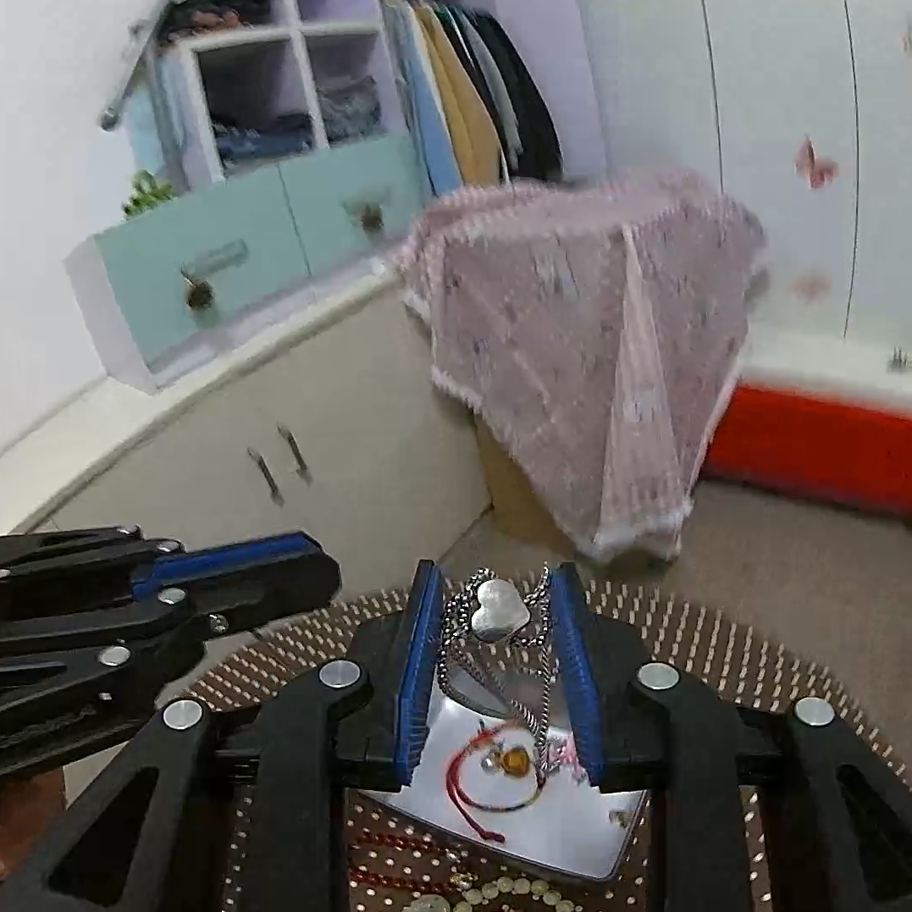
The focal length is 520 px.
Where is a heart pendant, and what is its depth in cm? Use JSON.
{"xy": [504, 612], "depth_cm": 11.9}
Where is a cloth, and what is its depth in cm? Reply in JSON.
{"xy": [588, 317], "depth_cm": 88.8}
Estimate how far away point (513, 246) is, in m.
0.907
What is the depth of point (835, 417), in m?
1.062
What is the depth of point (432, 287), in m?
1.020
